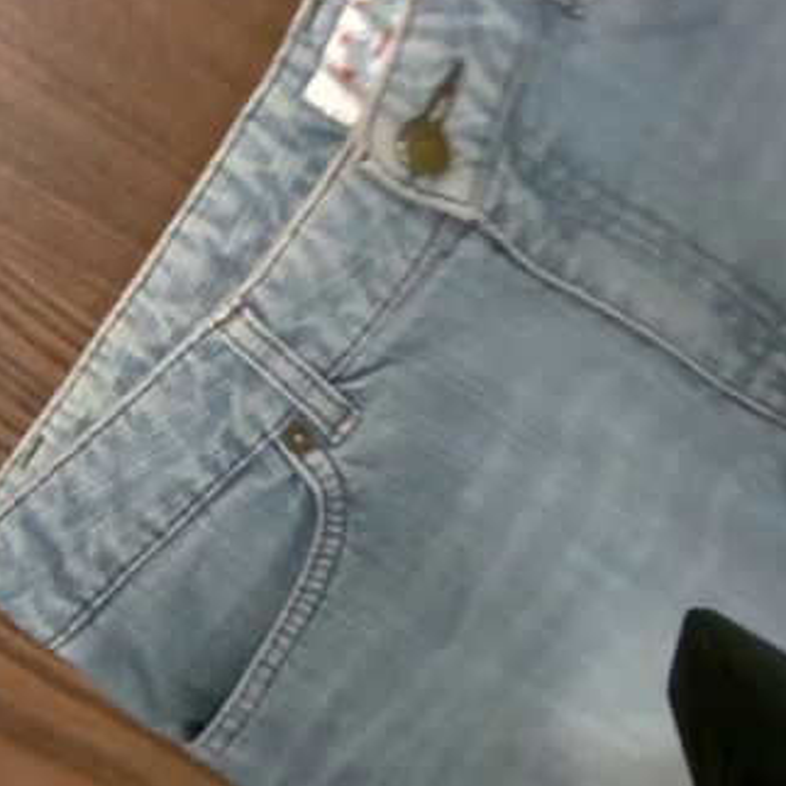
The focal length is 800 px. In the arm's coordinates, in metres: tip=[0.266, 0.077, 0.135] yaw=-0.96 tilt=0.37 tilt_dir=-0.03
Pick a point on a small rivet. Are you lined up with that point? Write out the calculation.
Small rivet: pixel (296, 435)
Where the gripper would land: (214, 400)
Error right in the image ≈ 0.025 m
Error up in the image ≈ -0.013 m
Image right, in the arm's axes = (cos(yaw), sin(yaw)) = (cos(-0.96), sin(-0.96)) = (0.574, -0.819)
Image up, in the arm's axes = (-sin(yaw), cos(yaw)) = (0.819, 0.574)
Move = error right · image right + error up · image up = 0.025 · (0.574, -0.819) + (-0.013) · (0.819, 0.574) = (0.004, -0.028) m
Goal = tip + move = (0.266, 0.077) + (0.004, -0.028) = (0.270, 0.049) m
Length of the move = √(0.004² + (-0.028)²) = 0.028 m
Lined up (within 0.02 m)? 0.028 ≥ 0.02, so no
